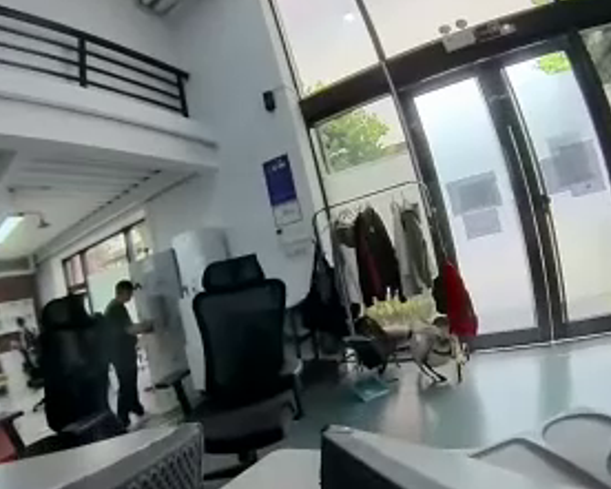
What depth would a depth sensor at the camera report for pixel (435, 153)? About 2.89 meters.
please estimate depth for pixel (173, 226) About 3.84 meters.
Which one's further back, pixel (443, 191) or pixel (138, 175)? Pixel (138, 175).
Give me the range from the camera to pixel (80, 359). About 1.31 meters.
From the camera's point of view, how much farther is pixel (109, 158) than pixel (21, 96)? About 0.80 meters.
Q: distance between pixel (435, 153) and pixel (21, 96)? About 3.35 meters.
